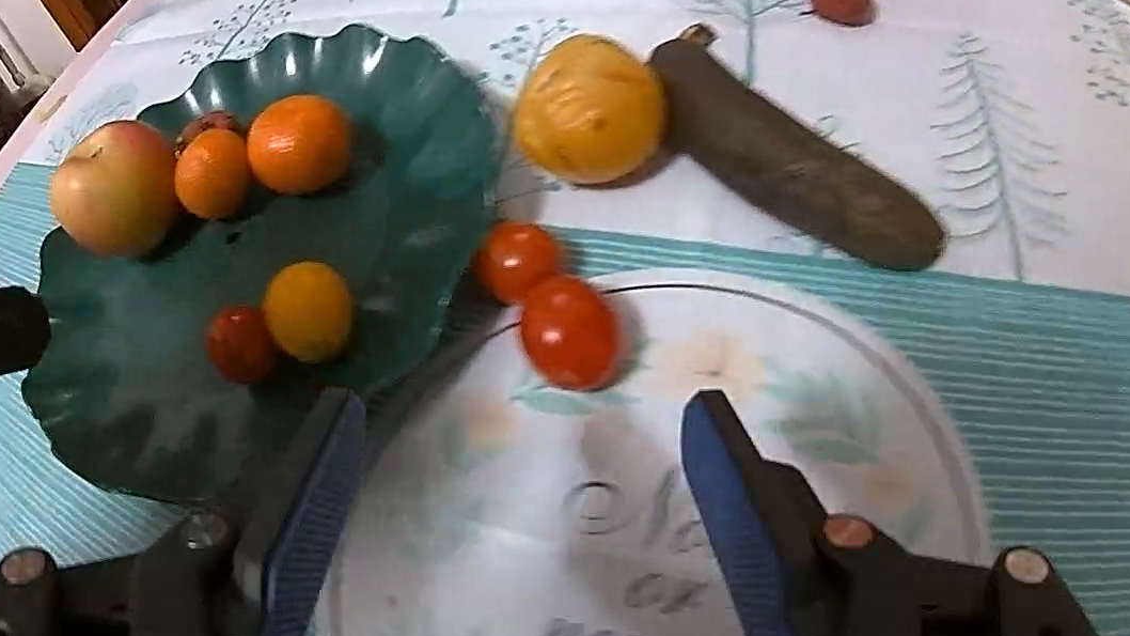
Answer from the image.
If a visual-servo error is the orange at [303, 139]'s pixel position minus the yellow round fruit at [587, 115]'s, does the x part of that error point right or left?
left
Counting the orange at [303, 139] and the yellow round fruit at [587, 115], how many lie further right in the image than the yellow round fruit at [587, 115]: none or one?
none
